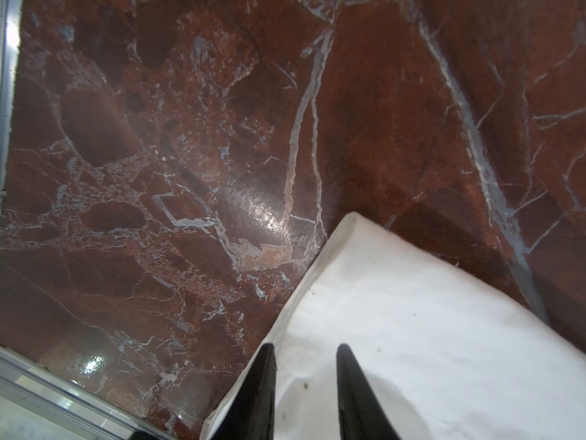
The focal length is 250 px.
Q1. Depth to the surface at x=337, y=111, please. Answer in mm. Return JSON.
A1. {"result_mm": 99}

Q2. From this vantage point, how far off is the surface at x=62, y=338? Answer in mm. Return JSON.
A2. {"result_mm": 198}

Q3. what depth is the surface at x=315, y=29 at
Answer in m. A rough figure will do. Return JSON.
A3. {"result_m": 0.09}

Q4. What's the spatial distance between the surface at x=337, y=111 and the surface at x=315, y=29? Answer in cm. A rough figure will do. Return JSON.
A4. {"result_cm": 3}

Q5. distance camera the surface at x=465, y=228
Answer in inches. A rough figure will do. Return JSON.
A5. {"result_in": 4}

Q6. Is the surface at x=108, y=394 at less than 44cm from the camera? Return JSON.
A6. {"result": true}

